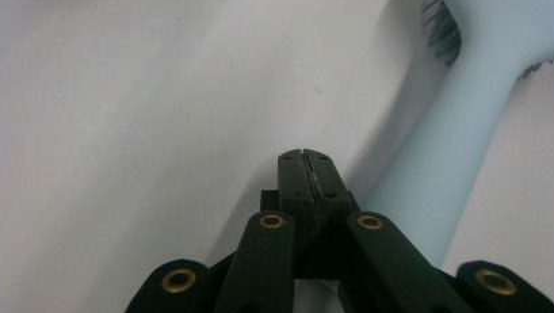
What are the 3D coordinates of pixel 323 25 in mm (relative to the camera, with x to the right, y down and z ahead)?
(22, -64, 142)

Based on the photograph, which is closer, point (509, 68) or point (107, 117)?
point (509, 68)

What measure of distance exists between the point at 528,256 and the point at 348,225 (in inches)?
3.51

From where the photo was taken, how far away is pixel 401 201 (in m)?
0.096

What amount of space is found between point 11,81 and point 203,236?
0.374 feet

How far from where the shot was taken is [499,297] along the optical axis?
0.160 ft

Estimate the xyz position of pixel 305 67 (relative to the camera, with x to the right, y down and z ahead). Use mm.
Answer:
(13, -41, 134)

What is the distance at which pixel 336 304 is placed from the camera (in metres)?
0.093

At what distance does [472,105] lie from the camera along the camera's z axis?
102 millimetres

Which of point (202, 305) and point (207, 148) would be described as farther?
point (207, 148)

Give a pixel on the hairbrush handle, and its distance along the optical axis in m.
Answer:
(457,149), 0.102 m

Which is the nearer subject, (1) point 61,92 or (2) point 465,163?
(2) point 465,163

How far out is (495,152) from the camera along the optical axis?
12.1 centimetres

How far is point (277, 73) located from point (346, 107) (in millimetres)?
34

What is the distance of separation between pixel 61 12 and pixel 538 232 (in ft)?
0.758

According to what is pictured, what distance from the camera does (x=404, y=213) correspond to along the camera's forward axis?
0.093 meters

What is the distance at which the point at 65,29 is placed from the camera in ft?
0.462

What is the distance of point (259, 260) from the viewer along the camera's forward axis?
0.055 m
